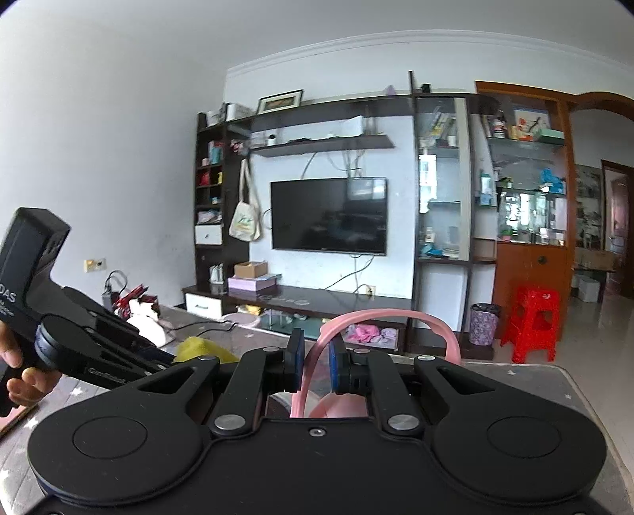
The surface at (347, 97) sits 7.8 ft from the camera.
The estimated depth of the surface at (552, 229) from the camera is 6.5 ft.
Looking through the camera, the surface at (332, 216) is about 8.3 ft away.
